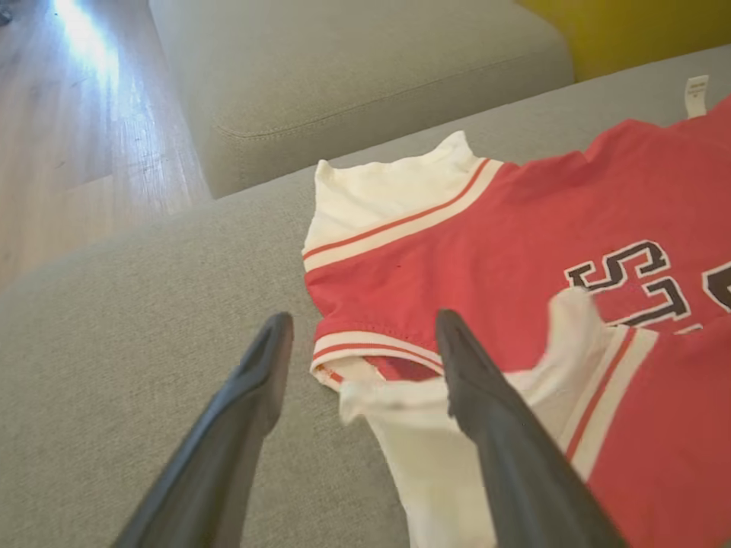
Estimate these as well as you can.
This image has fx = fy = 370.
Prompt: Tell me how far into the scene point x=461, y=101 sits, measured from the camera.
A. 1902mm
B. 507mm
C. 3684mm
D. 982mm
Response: B.

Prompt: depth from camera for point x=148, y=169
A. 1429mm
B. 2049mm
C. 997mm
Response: C.

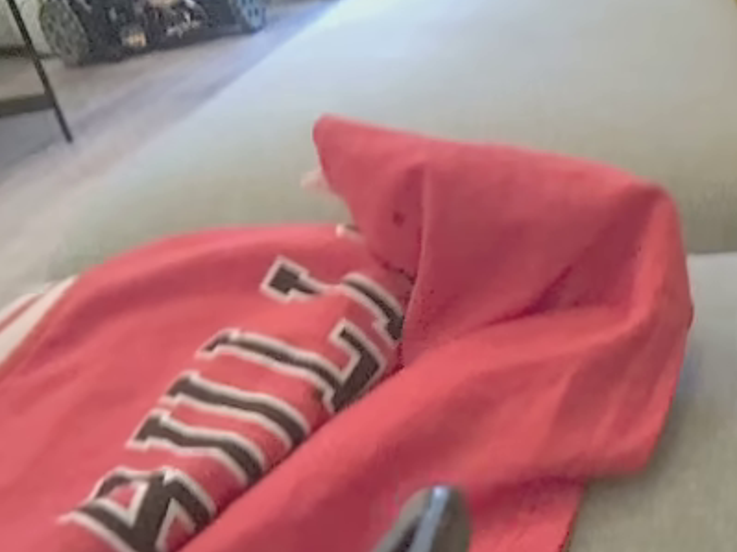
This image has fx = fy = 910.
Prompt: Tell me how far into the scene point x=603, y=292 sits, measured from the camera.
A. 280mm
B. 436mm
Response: A.

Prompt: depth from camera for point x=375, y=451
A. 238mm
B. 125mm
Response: A.

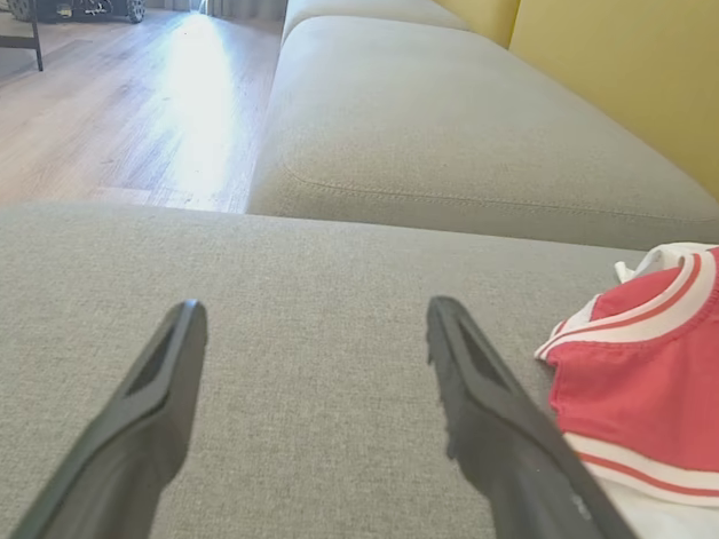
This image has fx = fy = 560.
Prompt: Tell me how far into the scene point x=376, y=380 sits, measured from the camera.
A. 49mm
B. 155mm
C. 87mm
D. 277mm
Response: D.

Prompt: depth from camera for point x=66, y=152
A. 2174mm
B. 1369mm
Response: B.

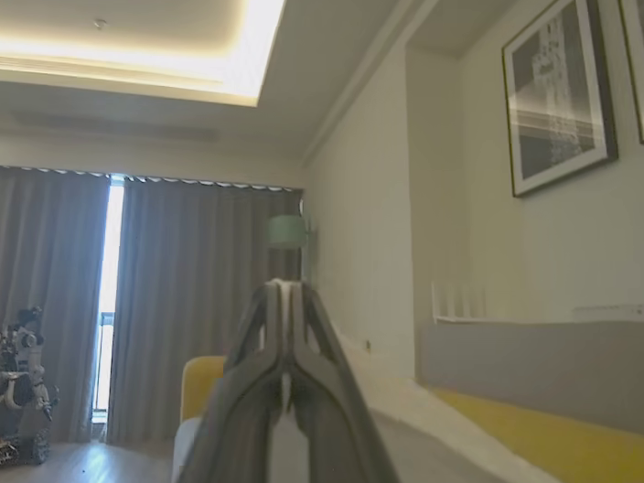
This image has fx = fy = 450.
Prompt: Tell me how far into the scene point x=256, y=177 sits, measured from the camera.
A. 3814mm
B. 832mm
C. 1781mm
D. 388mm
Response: A.

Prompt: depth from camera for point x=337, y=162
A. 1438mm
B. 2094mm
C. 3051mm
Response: C.

